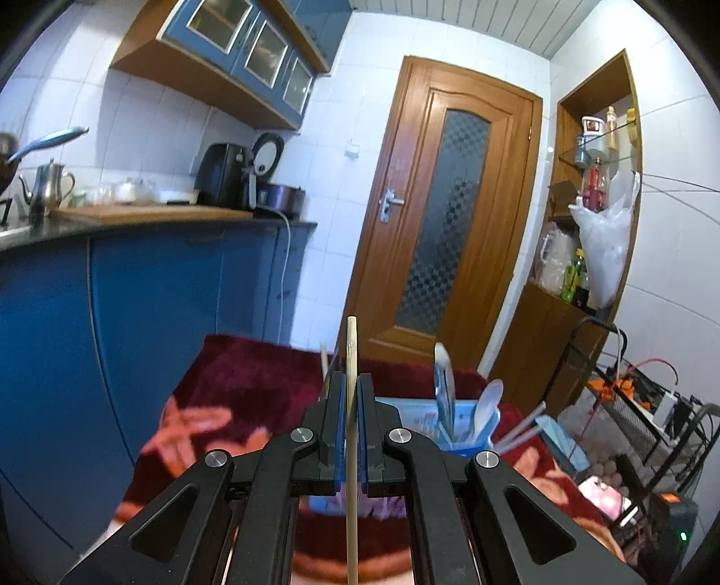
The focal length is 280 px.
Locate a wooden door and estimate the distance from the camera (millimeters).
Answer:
(450, 216), 1350 millimeters

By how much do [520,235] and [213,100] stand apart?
1.699 metres

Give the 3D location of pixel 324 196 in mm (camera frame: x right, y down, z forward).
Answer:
(-162, -617, 1456)

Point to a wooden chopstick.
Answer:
(352,347)

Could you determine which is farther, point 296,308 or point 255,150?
point 296,308

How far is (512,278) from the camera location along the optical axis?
4.488ft

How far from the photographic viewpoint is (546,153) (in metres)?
1.112

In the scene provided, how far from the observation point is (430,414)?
0.265 m

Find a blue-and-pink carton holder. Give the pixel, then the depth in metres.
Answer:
(465, 426), 0.274 metres

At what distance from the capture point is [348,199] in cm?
143.7

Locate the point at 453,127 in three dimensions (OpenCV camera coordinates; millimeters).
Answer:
(538, -975, 1203)

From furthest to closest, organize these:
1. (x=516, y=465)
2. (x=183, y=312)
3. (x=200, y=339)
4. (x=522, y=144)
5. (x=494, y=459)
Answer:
(x=522, y=144) > (x=200, y=339) > (x=183, y=312) > (x=516, y=465) > (x=494, y=459)

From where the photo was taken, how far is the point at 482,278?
4.599ft

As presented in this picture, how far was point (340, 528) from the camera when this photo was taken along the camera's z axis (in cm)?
20.3

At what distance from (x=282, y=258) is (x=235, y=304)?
38.8 centimetres

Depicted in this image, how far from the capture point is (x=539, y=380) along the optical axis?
0.901 metres

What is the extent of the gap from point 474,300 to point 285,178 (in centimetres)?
128.1

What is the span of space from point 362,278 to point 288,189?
61.5 cm

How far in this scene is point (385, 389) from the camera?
46.2 centimetres

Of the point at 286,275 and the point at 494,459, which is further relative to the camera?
the point at 286,275
